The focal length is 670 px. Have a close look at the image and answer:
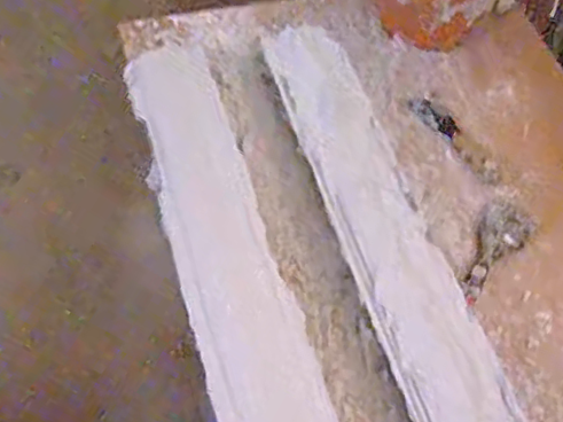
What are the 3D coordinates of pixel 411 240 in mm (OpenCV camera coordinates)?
(151, 34, 761)

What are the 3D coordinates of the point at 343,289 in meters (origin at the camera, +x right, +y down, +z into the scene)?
(0.076, 0.093, 0.789)

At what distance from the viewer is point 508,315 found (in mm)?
757

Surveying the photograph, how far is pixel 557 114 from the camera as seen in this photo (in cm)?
95.9

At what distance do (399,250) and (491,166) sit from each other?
0.226 meters

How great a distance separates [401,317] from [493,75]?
48.7 centimetres

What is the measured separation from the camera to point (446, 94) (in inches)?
38.49

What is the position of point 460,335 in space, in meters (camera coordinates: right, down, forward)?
(0.190, 0.132, 0.686)

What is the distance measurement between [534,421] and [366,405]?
7.42 inches

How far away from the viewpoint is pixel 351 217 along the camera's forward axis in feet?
2.625

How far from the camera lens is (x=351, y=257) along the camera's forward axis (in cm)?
76.7

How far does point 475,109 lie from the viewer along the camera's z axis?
0.964 meters

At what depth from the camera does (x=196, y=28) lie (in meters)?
1.068

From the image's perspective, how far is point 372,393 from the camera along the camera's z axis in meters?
0.697

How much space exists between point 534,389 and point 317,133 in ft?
1.375

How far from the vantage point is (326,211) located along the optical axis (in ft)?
2.713

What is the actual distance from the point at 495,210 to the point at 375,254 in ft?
0.649

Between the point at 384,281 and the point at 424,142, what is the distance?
26.6cm
